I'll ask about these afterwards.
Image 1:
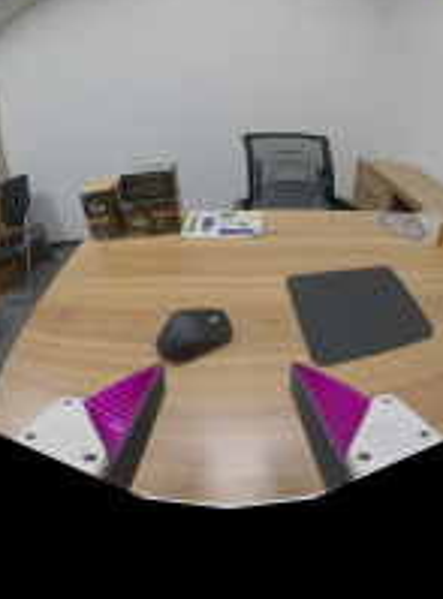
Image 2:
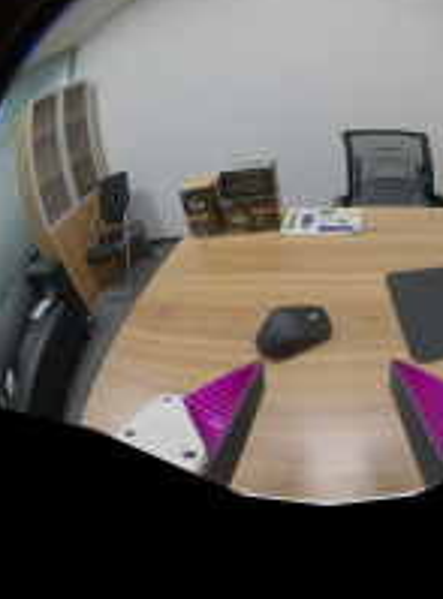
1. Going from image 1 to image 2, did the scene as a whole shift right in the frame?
yes
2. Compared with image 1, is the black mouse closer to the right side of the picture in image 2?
yes
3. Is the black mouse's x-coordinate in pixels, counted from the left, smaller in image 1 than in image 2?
yes
